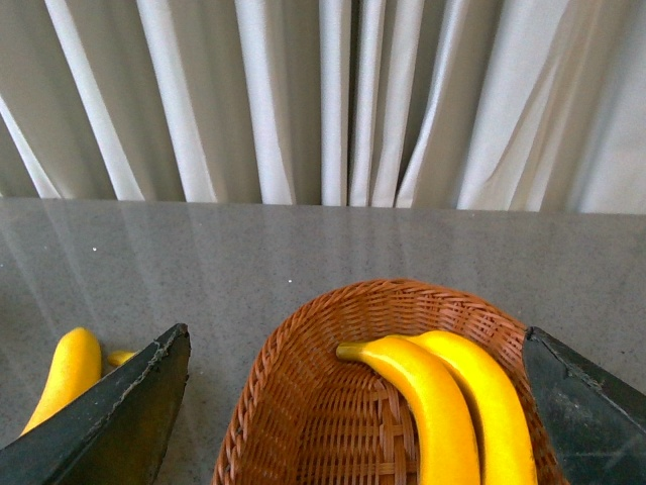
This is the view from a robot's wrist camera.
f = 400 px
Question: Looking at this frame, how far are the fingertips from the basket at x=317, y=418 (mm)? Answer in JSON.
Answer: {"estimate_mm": 255}

